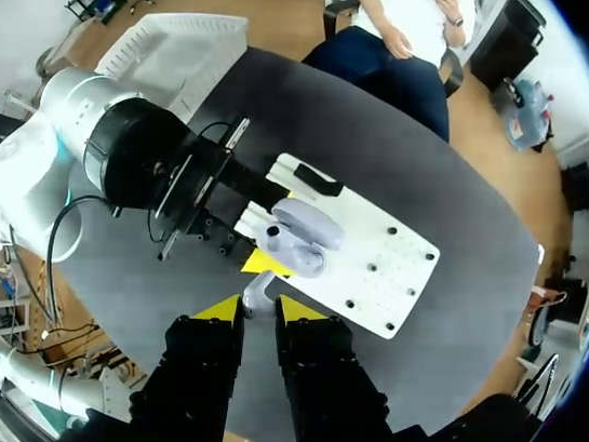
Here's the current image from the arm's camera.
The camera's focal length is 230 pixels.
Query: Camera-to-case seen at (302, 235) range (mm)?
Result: 141 mm
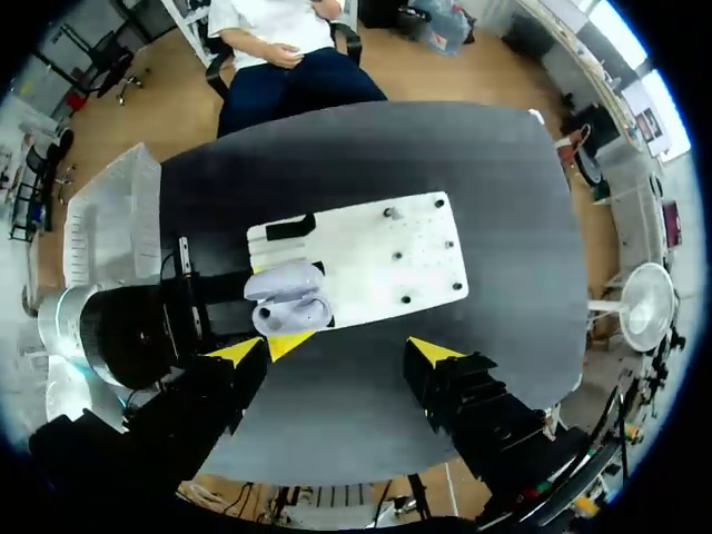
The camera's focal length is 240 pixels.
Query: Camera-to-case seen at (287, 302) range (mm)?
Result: 136 mm
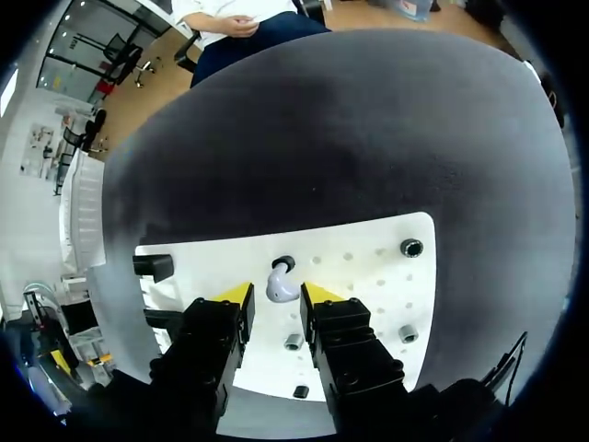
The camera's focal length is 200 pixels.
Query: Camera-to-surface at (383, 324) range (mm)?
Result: 103 mm
